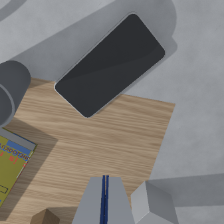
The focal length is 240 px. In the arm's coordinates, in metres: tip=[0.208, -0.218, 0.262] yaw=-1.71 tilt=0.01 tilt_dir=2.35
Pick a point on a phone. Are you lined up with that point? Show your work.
Phone: at (111, 66)
Where the gripper would land: (112, 64)
Error right in the image ~ -0.001 m
Error up in the image ~ -0.002 m
Image right, in the arm's axes = (cos(yaw), sin(yaw)) = (cos(-1.71), sin(-1.71)) = (-0.139, -0.990)
Image up, in the arm's axes = (-sin(yaw), cos(yaw)) = (0.990, -0.139)
Move = error right * image right + error up * image up = -0.001 * (-0.139, -0.990) + (-0.002) * (0.990, -0.139) = (-0.002, 0.001) m
Target = tip + move = (0.208, -0.218) + (-0.002, 0.001) = (0.206, -0.217) m
Distance to move = sqrt((-0.002)**2 + 0.001**2) = 0.002 m
Lined up (within 0.02 m)? 0.002 < 0.02, so yes
